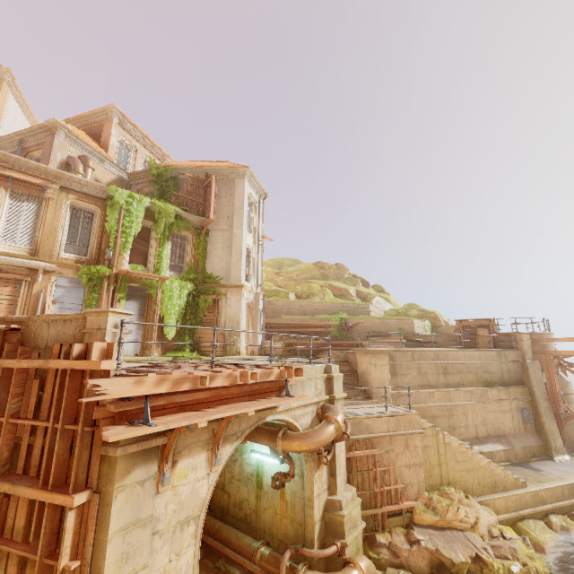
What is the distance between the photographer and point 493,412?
16.1 metres

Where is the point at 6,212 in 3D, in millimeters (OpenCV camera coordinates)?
(-12878, -3441, 13188)

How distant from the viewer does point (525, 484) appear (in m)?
12.5

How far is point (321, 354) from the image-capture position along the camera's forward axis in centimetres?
1930

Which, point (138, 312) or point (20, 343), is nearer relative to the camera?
point (20, 343)

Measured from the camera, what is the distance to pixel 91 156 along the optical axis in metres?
18.4

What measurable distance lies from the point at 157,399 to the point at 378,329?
20818mm

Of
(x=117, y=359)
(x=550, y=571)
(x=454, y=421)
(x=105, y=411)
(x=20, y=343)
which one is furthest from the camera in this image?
(x=454, y=421)

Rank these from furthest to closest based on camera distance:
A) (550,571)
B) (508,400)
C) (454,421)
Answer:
(508,400), (454,421), (550,571)

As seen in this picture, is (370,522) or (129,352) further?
(129,352)

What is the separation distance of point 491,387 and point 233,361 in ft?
48.4

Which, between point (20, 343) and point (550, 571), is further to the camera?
point (550, 571)

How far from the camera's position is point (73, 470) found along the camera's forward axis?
13.8 ft

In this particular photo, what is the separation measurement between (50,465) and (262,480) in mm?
7022

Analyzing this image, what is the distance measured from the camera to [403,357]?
1530cm

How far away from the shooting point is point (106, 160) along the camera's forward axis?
1919cm

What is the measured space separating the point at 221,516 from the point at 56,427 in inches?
340

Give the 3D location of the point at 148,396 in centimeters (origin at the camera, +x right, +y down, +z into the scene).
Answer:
(-219, 173, 453)

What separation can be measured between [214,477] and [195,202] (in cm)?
1785

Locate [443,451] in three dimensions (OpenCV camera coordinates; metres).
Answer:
(6.34, 6.67, 11.63)

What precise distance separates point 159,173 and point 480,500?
2472 cm

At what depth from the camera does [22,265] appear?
12.9 metres

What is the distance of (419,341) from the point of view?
2120cm
